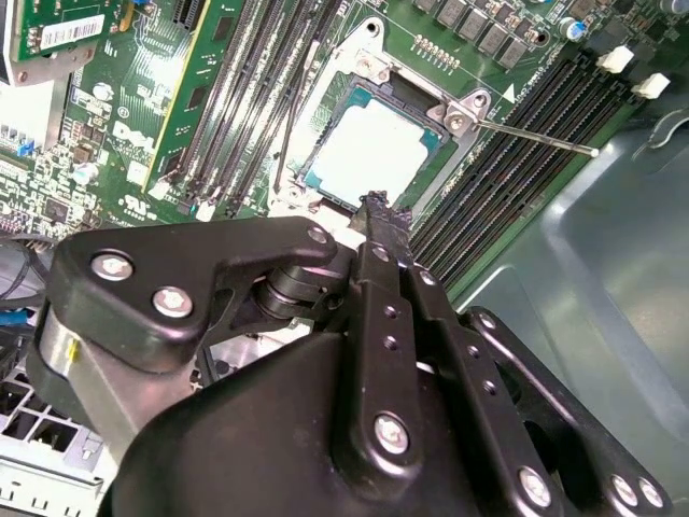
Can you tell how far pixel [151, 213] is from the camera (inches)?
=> Roughly 9.0 inches.
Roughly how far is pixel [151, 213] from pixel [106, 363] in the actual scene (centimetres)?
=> They're about 18.0 centimetres apart.
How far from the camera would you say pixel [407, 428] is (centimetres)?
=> About 6.4 centimetres.
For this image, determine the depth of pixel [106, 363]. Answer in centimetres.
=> 6.6 centimetres or so.
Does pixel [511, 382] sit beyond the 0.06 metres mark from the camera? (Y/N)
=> Y.
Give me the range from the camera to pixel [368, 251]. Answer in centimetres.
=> It's roughly 11.9 centimetres from the lens.
